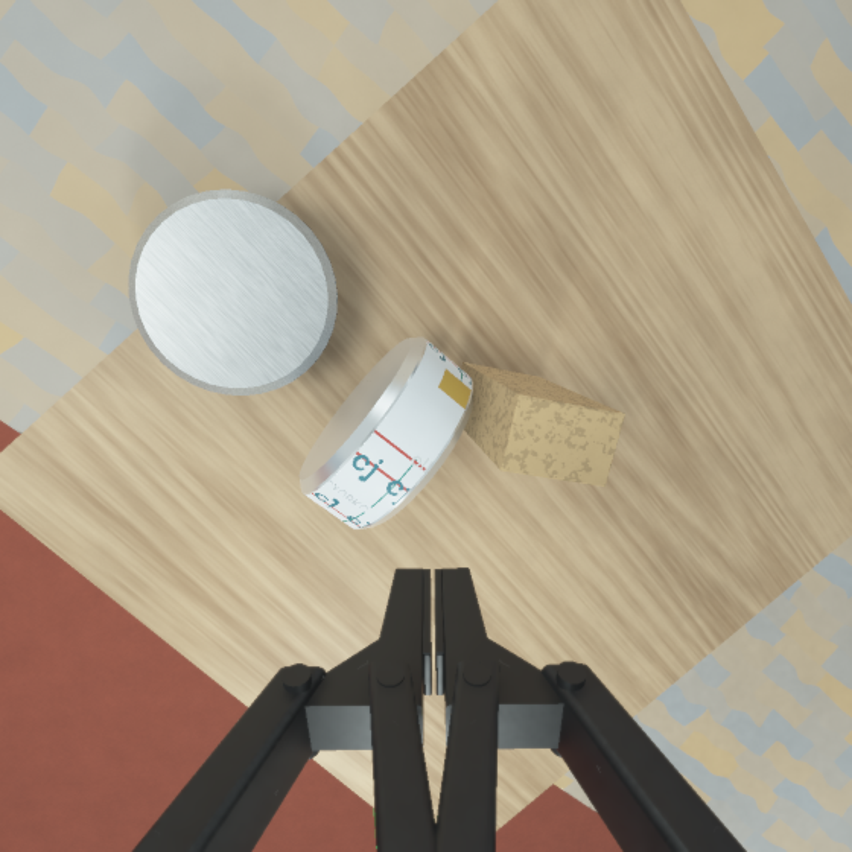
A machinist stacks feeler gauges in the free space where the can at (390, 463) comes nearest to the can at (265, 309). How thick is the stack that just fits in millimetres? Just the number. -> 24
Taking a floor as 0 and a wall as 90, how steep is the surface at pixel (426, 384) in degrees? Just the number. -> 43
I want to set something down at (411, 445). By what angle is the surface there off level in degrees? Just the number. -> 10
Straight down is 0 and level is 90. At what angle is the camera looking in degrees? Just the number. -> 16
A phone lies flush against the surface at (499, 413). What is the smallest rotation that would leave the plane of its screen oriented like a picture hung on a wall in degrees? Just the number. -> 0
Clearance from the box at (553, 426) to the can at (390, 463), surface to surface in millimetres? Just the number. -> 4
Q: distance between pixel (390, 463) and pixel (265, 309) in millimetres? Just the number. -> 88
